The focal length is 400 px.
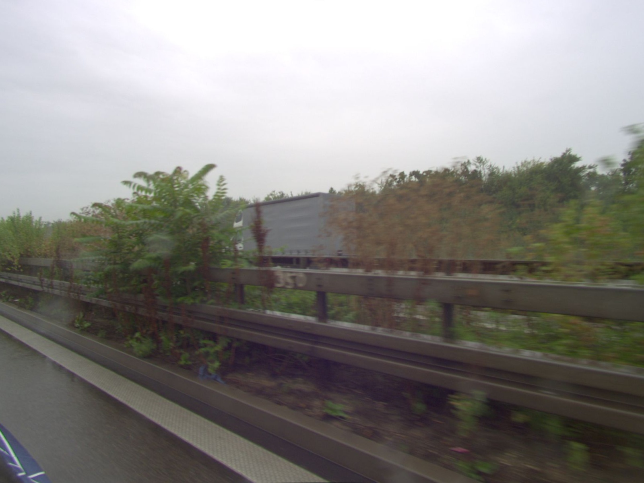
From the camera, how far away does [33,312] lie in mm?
9471

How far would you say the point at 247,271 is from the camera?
434 cm

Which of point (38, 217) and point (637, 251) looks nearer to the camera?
point (637, 251)

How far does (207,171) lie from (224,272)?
1170 millimetres

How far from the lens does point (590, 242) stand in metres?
3.93

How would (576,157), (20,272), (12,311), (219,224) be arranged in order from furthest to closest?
(576,157), (20,272), (12,311), (219,224)

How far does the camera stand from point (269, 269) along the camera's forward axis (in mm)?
4120

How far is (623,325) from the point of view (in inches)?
92.5

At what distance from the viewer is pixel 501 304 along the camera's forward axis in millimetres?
2646

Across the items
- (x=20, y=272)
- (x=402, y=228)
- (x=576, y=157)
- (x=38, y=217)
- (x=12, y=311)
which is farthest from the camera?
(x=576, y=157)

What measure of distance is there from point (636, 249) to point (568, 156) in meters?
25.2

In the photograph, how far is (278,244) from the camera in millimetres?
5329

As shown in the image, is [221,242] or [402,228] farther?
[221,242]

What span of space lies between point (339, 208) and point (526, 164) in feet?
83.4

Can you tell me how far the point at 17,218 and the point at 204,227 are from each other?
1038 cm

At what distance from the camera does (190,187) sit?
4.58 m

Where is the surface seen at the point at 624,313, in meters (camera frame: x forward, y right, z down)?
(2.23, 1.68, 0.39)

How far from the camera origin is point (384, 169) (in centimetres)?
421

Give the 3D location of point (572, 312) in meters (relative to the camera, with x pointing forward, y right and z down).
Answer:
(2.38, 1.48, 0.41)

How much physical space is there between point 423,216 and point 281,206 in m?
13.6

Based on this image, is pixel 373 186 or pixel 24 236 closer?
pixel 373 186

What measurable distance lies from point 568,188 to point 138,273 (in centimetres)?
2611

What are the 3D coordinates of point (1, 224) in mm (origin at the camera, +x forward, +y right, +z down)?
(12672, -10107, -521)
